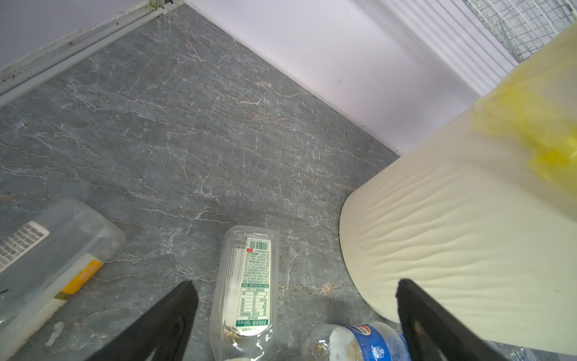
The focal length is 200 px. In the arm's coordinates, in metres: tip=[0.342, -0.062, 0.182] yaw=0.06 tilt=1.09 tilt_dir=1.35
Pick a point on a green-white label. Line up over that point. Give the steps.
Green-white label: pixel (253, 312)
Spot straight below the gripper: (230, 304)
Offset right in the image: about 0.021 m
Offset up in the image: about -0.006 m
Image right, in the arm's axes = (cos(yaw), sin(yaw)) = (cos(0.06), sin(0.06)) = (0.998, 0.060)
Image up, in the arm's axes = (-sin(yaw), cos(yaw)) = (-0.060, 0.998)
Move = offset right * image right + offset up * image up = 0.021 * (0.998, 0.060) + (-0.006) * (-0.060, 0.998) = (0.021, -0.005) m
Goal = tip + move = (0.342, -0.062) + (0.021, -0.005) = (0.363, -0.067) m
Length of the move = sqrt(0.021^2 + (-0.005)^2) = 0.022 m
Lined up already (within 0.02 m)? 0.022 >= 0.02, so no
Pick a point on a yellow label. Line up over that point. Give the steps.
Yellow label: pixel (95, 265)
Spot straight below the gripper: (230, 304)
Offset right in the image: about -0.109 m
Offset up in the image: about 0.027 m
Image right, in the arm's axes = (cos(yaw), sin(yaw)) = (cos(0.06), sin(0.06)) = (0.998, 0.060)
Image up, in the arm's axes = (-sin(yaw), cos(yaw)) = (-0.060, 0.998)
Move = offset right * image right + offset up * image up = -0.109 * (0.998, 0.060) + 0.027 * (-0.060, 0.998) = (-0.110, 0.020) m
Goal = tip + move = (0.342, -0.062) + (-0.110, 0.020) = (0.232, -0.042) m
Length of the move = sqrt((-0.110)^2 + 0.020^2) = 0.112 m
Lined up already (within 0.02 m)? 0.112 >= 0.02, so no
